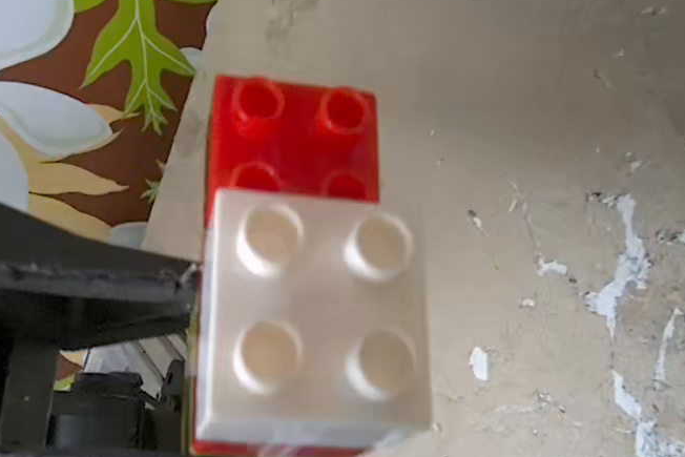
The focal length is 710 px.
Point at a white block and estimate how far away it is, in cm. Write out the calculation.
Position in the image: (315, 354)
Edge pixels: (201, 318), (425, 327)
Apparent size = √((425 - 201)² + (327 - 318)²) = 224 px
True size ≈ 3.2 cm
Distance from the camera = focal length × true size / apparent size = 710 × 3.2 / 224 = 10.1 cm
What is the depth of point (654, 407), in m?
0.298
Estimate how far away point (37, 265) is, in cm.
15.0
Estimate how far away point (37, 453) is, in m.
0.138
